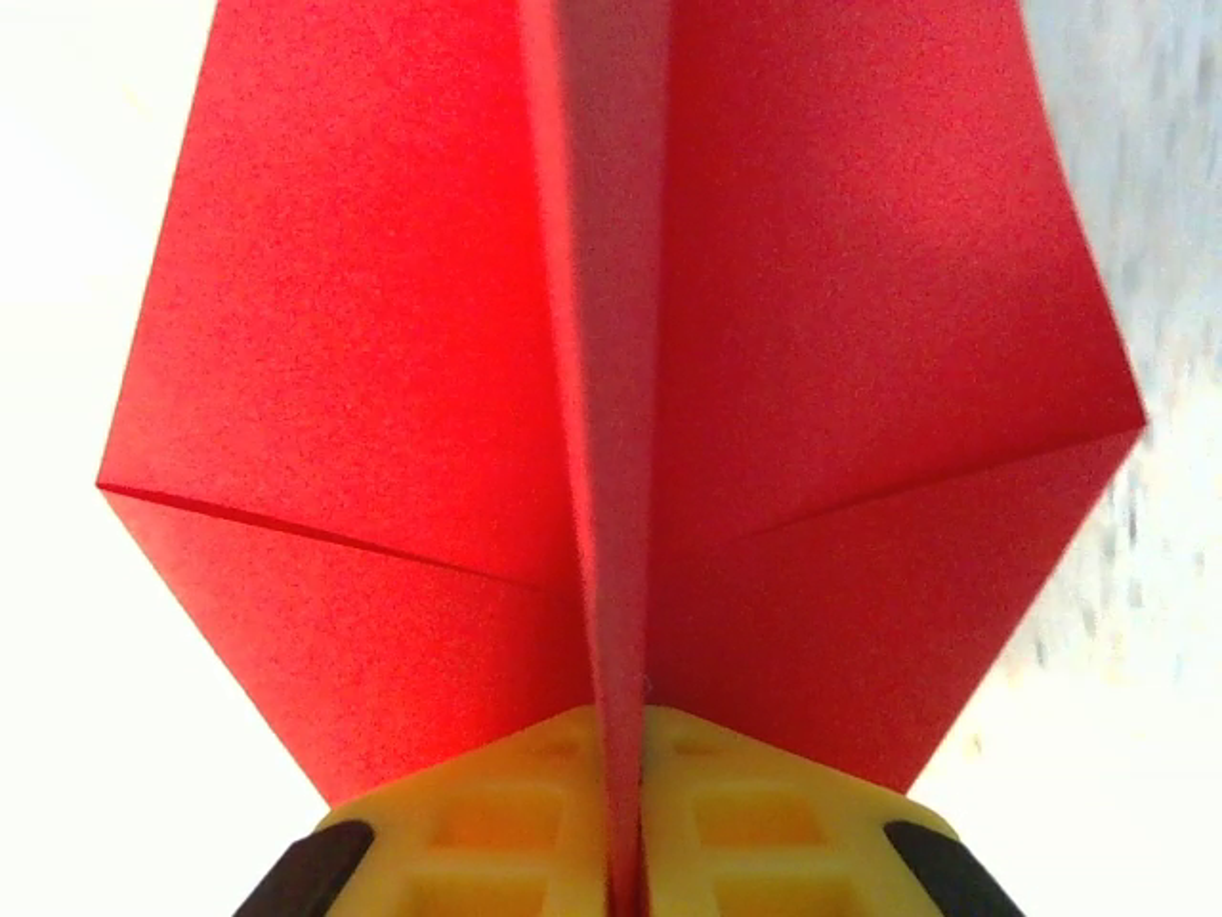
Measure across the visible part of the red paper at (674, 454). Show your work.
Real size ≈ 11.0 cm
Endpoints: (105, 454), (1121, 454)
Size in pixels = 1121 − 105 = 1016 px
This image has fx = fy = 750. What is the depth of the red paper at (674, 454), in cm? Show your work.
Depth = focal length × real size ÷ size in pixels = 750 × 11.0 ÷ 1016 = 8.1 cm
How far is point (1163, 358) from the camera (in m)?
0.10
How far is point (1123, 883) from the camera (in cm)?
11.3
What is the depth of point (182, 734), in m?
0.11
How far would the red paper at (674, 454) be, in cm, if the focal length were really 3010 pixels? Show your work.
Depth = focal length × real size ÷ size in pixels = 3010 × 11.0 ÷ 1016 = 32.6 cm
